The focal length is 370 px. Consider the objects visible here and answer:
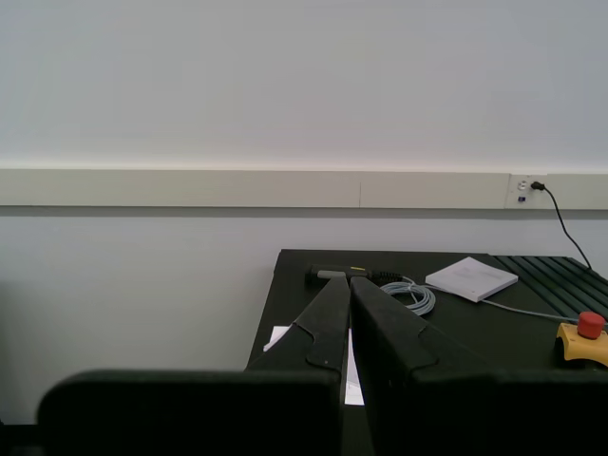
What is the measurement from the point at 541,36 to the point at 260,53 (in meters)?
0.589

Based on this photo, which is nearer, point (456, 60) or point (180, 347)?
point (456, 60)

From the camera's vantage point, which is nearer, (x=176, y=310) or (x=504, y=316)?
(x=504, y=316)

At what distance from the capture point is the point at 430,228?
892mm

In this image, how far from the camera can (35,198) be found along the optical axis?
2.748 ft

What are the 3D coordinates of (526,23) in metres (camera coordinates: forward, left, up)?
(0.759, -0.442, 0.426)

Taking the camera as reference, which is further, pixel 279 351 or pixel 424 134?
pixel 424 134

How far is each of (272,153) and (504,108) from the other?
1.723 feet

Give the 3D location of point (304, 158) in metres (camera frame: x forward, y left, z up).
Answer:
(0.840, 0.020, 0.160)

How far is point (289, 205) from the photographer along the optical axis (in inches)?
33.74

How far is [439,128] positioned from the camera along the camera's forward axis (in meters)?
0.826

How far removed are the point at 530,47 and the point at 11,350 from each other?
1.474m

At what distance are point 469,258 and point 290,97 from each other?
55.0 cm

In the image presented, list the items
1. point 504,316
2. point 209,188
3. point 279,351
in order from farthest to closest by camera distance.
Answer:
point 209,188 → point 504,316 → point 279,351

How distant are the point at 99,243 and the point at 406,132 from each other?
77.2cm

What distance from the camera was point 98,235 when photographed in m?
0.887

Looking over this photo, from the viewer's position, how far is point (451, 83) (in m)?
0.796

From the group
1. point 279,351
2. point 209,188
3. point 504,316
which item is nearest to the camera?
point 279,351

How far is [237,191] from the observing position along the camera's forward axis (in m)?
0.846

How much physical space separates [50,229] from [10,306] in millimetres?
260

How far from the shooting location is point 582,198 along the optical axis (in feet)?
2.842

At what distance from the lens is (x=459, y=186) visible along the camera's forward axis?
2.810ft

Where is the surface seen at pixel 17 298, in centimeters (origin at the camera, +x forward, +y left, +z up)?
(94.3, 76.1, -18.0)
